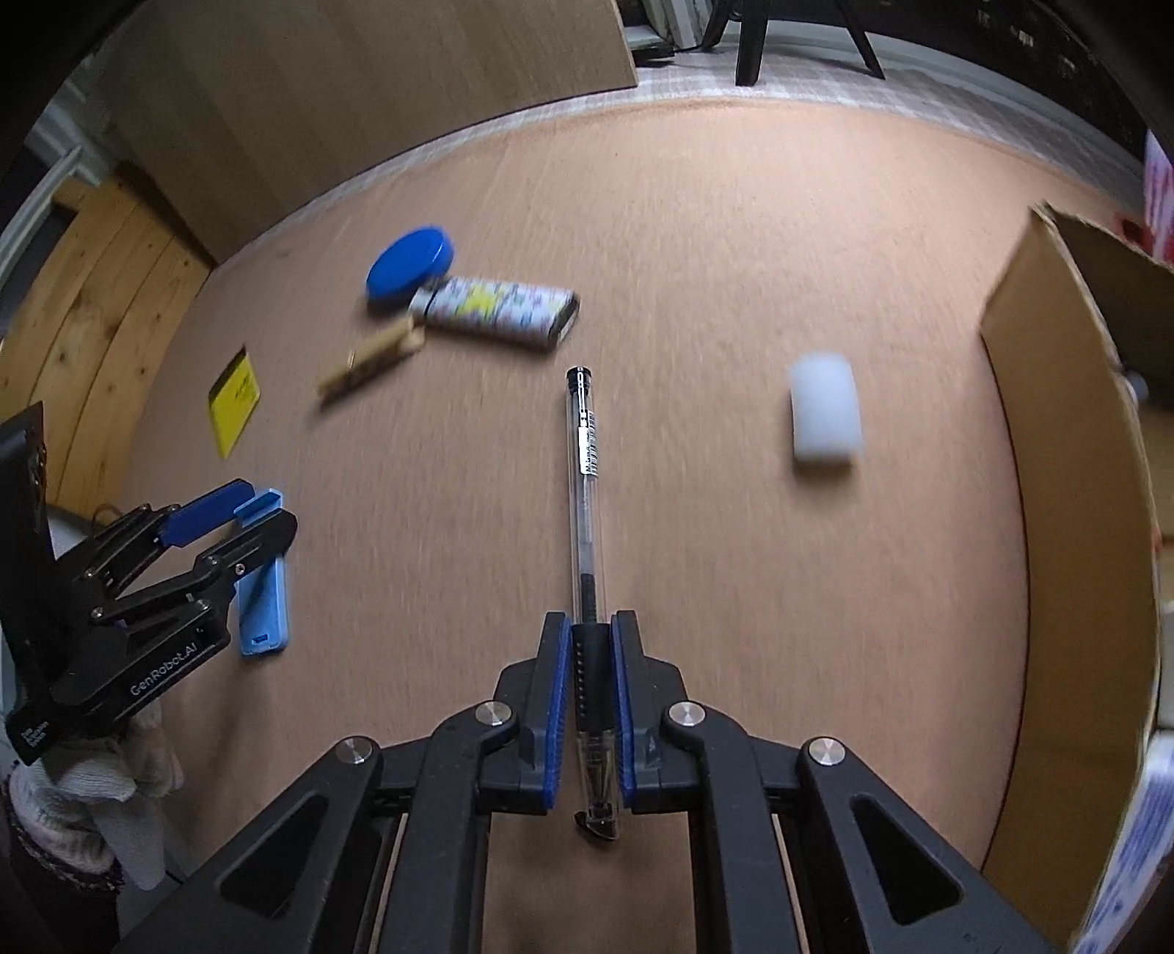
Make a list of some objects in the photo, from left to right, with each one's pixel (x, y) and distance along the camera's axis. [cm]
1. yellow black card: [235, 395]; 23.5 cm
2. wooden clothespin: [401, 338]; 17.7 cm
3. blue round lid: [419, 256]; 19.0 cm
4. patterned lighter: [538, 318]; 15.6 cm
5. white cylinder: [828, 427]; 11.6 cm

